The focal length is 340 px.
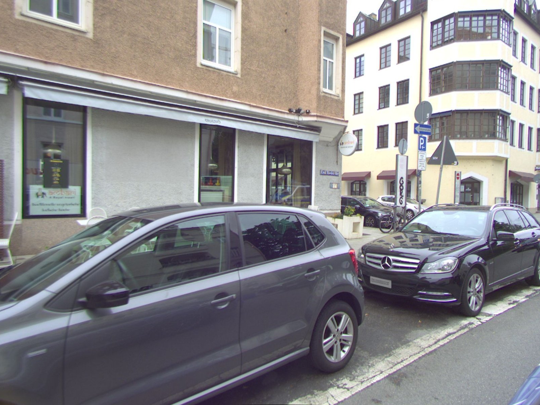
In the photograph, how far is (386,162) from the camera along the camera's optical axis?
27046 millimetres

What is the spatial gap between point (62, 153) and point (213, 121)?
139 inches

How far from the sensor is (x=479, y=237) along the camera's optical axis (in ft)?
15.5

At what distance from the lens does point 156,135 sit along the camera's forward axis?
333 inches

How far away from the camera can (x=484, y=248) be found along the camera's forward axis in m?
4.38

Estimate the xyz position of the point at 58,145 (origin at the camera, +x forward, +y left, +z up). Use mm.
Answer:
(7435, 4601, 1204)

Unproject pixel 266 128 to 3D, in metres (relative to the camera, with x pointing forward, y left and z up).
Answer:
(10.09, 0.09, 2.14)

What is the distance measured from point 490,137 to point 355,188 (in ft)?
37.3

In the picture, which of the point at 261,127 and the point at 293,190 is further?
the point at 293,190

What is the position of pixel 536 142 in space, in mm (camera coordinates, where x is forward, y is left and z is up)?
(26831, -21944, 4744)

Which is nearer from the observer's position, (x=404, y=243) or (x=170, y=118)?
(x=404, y=243)

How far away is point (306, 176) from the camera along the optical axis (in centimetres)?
1208

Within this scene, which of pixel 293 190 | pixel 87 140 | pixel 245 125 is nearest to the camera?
pixel 87 140

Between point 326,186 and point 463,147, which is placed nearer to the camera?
point 326,186

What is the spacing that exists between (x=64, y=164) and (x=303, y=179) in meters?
7.39

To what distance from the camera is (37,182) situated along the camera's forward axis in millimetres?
7527

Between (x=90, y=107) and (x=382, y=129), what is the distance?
24.5 m

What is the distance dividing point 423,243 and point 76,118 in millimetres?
7954

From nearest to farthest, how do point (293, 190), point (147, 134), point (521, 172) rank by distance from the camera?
point (147, 134) < point (293, 190) < point (521, 172)

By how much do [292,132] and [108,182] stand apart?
555 centimetres

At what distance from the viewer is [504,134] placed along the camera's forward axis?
22.4 metres

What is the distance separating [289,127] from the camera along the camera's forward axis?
34.8 ft

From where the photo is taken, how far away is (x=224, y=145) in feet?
34.1
